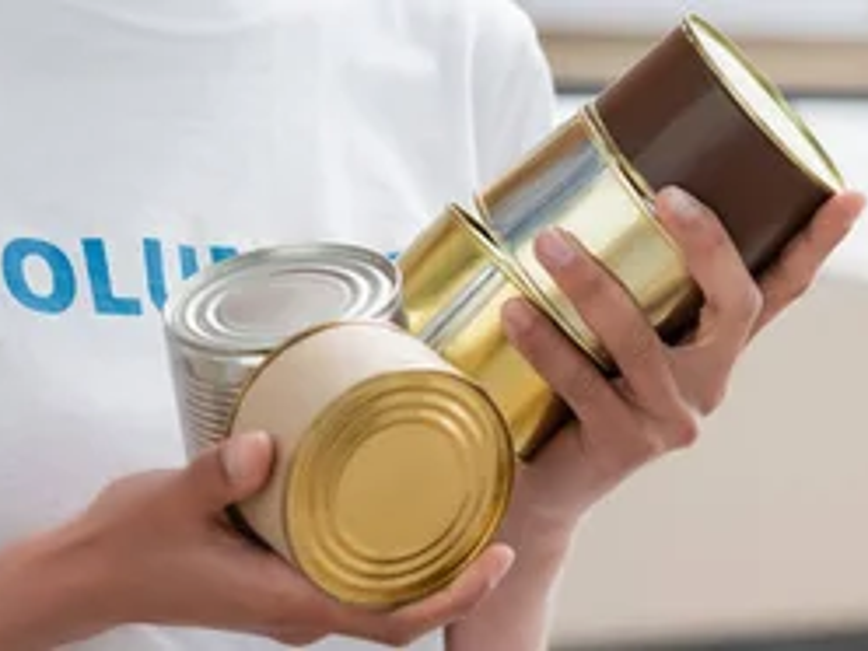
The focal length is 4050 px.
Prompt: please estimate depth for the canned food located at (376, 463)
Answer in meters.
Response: 1.22

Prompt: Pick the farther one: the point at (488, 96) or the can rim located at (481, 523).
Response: point at (488, 96)

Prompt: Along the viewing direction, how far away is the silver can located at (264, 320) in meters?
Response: 1.28

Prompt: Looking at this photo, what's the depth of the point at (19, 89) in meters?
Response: 1.40

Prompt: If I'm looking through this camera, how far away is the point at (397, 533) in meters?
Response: 1.23

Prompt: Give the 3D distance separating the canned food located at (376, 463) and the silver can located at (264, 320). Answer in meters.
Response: 0.08

